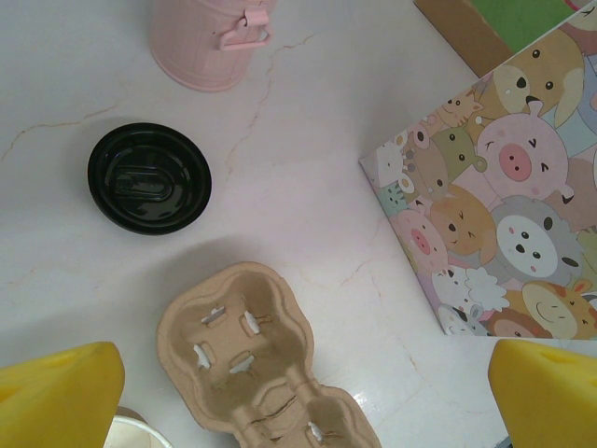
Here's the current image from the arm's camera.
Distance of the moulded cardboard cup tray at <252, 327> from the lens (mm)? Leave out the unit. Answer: 304
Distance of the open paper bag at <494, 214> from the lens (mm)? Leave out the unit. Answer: 278
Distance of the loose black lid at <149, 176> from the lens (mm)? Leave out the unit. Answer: 294
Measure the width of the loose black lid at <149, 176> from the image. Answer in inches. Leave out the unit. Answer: 3.5
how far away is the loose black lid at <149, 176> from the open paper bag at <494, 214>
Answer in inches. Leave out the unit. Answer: 10.7
